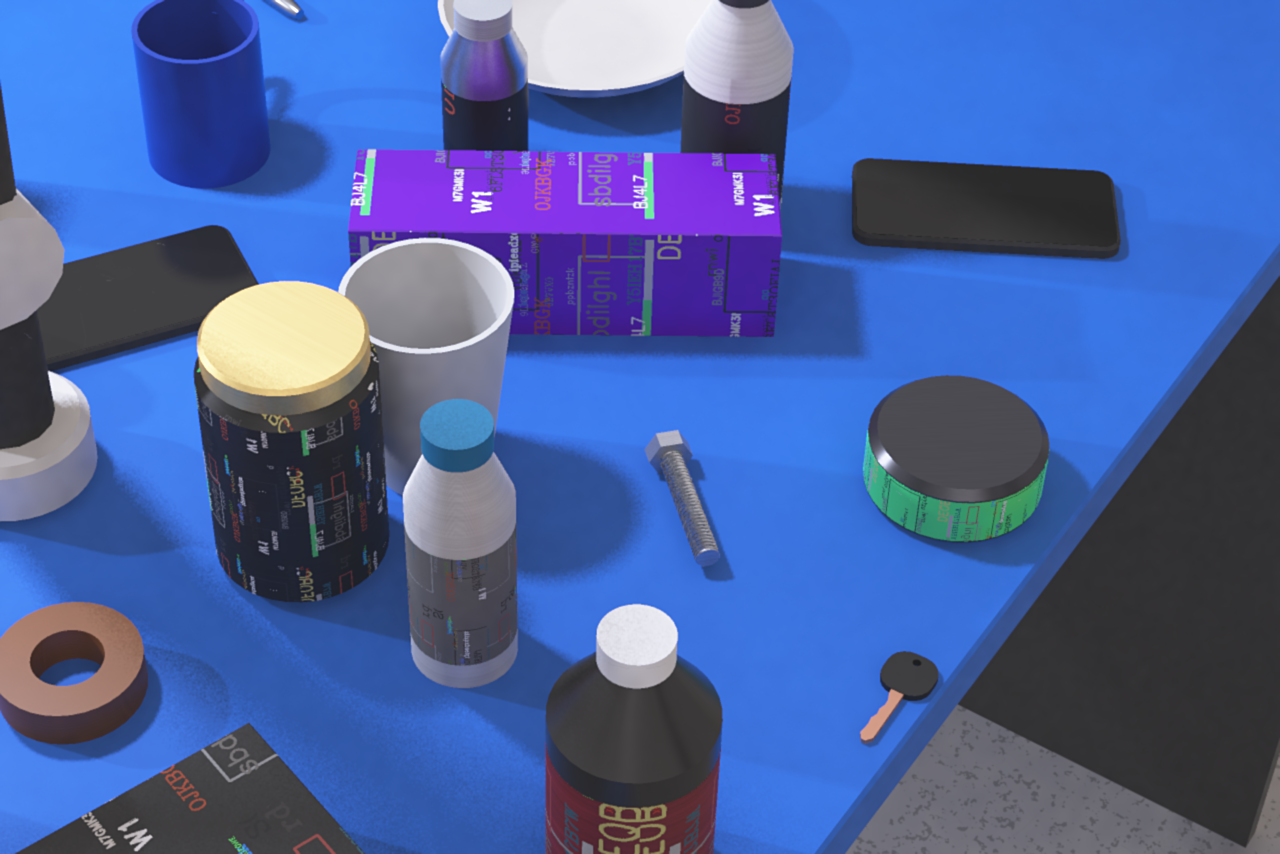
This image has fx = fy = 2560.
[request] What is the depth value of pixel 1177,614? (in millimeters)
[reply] 2066 millimeters
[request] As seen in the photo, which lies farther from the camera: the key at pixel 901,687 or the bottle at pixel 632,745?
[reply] The key
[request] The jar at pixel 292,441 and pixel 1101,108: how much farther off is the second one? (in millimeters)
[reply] 360 millimeters
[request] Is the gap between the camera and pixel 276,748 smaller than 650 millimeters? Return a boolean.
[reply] False
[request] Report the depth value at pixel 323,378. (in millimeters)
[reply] 1069 millimeters
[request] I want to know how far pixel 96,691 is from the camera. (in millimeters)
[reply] 1090 millimeters
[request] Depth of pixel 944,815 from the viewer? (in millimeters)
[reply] 2202 millimeters
